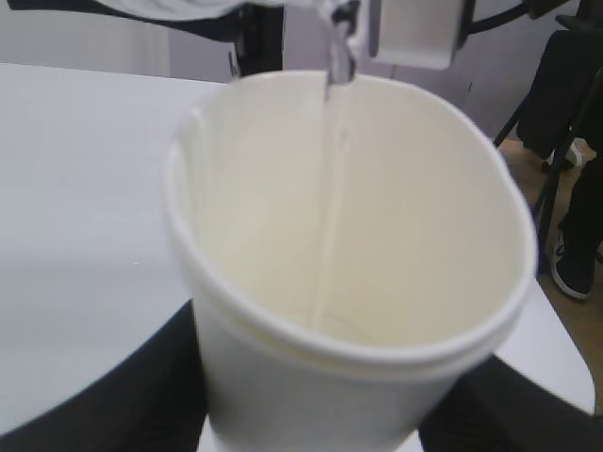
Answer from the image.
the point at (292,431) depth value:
8.1 cm
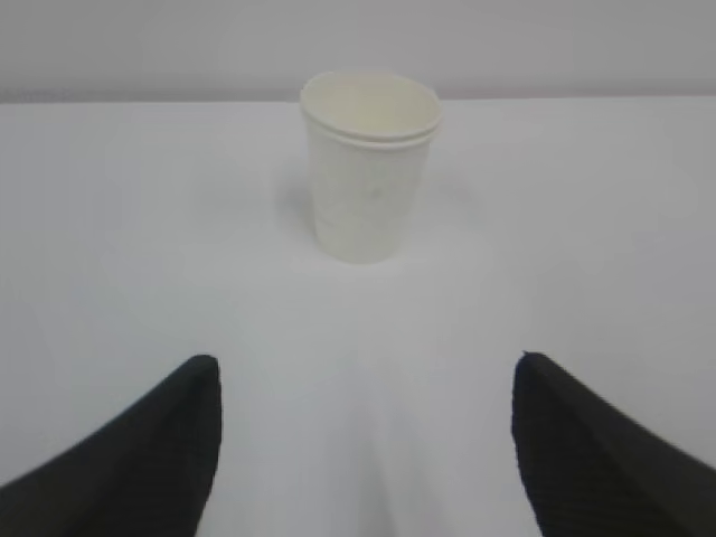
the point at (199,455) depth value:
10.6 cm
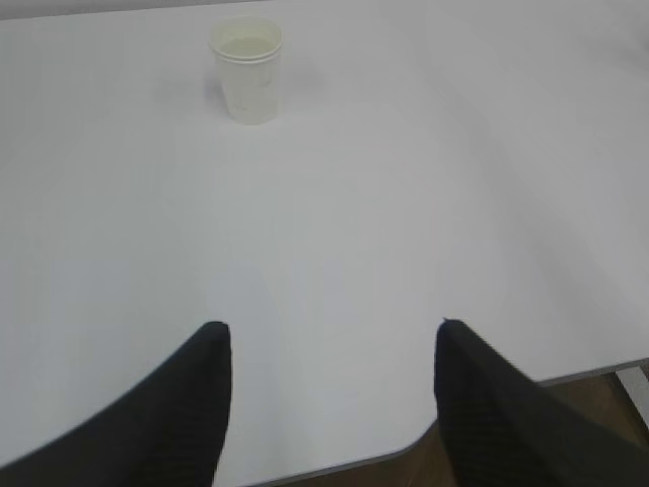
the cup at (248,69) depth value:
47.1 cm
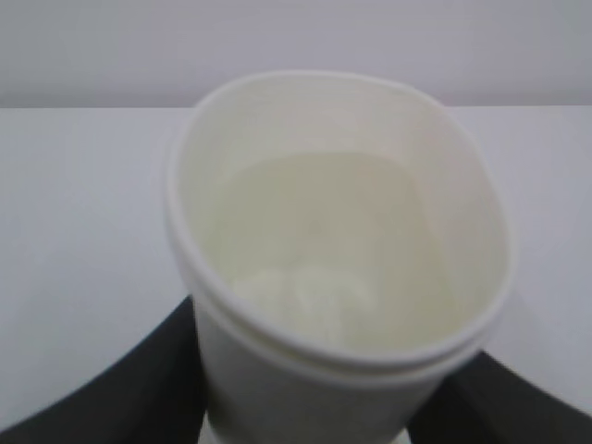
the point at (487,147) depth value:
28.1 cm
